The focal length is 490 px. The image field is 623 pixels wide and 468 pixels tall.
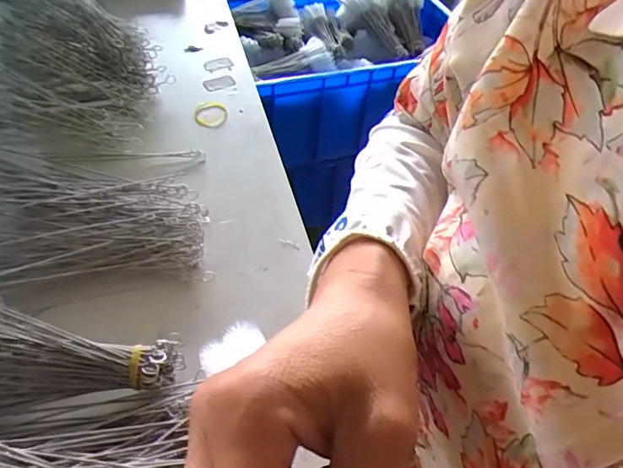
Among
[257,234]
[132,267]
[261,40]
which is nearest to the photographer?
[132,267]

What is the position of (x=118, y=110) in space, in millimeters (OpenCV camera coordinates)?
(-189, -121, 476)

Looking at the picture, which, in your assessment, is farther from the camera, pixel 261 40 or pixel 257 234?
pixel 261 40

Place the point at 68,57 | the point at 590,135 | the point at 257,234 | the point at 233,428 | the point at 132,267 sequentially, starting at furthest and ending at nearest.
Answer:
1. the point at 68,57
2. the point at 257,234
3. the point at 132,267
4. the point at 590,135
5. the point at 233,428

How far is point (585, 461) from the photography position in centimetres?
15.1

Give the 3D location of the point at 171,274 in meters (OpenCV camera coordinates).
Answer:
(-0.110, 0.032, 0.382)

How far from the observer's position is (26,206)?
378mm

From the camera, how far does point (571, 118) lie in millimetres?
172

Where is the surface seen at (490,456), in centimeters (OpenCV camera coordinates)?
(7.0, 8.7, 19.1)

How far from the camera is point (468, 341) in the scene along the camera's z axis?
0.196m

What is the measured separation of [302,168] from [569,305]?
1026 millimetres

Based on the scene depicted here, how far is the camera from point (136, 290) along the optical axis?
37.3cm

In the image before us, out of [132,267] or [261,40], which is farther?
[261,40]

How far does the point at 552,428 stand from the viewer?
156 millimetres

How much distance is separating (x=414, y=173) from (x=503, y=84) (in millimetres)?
97

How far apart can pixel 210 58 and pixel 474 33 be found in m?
0.441

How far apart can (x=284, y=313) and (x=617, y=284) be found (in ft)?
0.863

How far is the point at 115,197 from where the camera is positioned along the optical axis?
1.321 feet

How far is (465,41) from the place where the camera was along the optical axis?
23.2 centimetres

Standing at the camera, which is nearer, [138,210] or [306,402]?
[306,402]

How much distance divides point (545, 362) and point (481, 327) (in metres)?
0.033

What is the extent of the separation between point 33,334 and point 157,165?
0.714 feet

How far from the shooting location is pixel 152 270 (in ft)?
1.250
